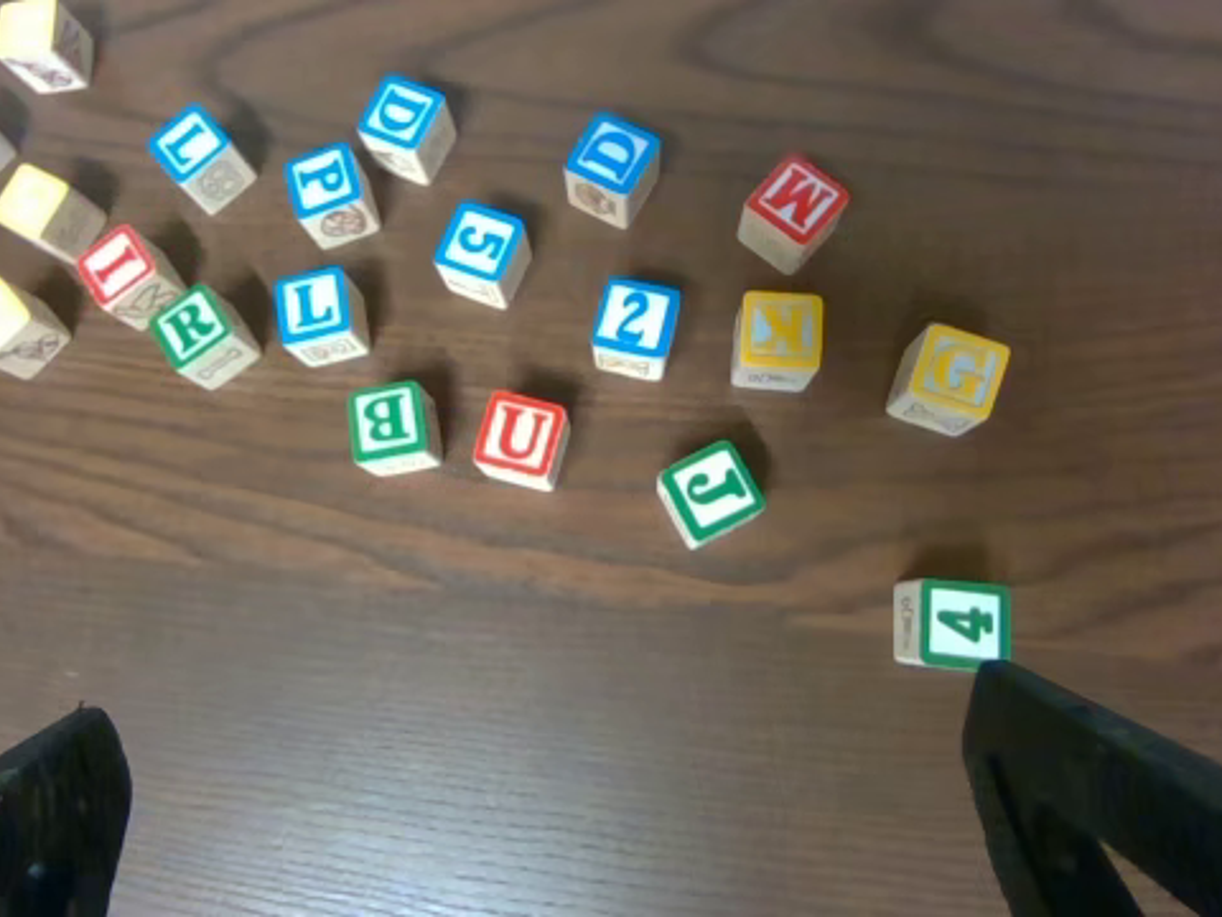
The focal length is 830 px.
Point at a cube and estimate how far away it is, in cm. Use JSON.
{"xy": [953, 365], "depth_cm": 30.7}
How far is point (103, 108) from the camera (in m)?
0.418
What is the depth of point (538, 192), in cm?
37.7
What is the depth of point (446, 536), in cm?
35.0
